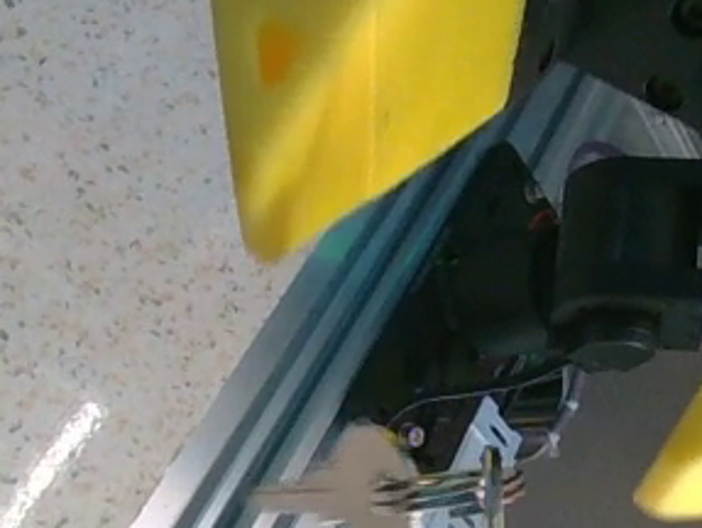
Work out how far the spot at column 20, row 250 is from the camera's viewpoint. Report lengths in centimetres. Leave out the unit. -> 35
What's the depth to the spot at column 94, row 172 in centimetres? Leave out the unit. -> 37
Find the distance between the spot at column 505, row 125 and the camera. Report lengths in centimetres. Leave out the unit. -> 56
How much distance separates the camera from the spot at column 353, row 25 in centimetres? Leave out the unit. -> 9
